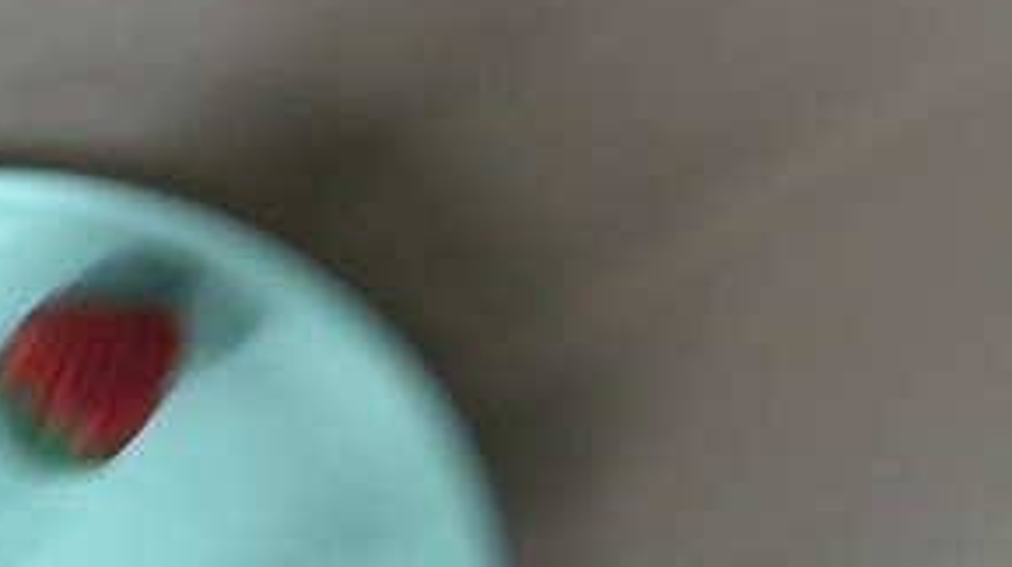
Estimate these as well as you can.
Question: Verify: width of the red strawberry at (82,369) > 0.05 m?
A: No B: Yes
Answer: A: No

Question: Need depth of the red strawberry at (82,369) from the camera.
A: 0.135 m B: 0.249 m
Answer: B: 0.249 m

